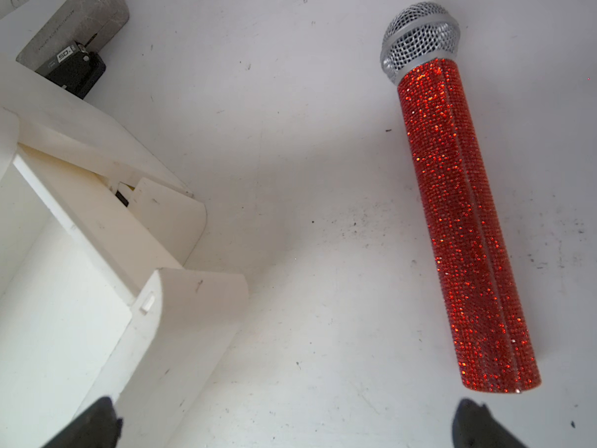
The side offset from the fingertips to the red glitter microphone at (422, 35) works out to 90 millimeters to the right.
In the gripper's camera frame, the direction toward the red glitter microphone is up.
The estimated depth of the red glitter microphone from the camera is 213 millimeters.
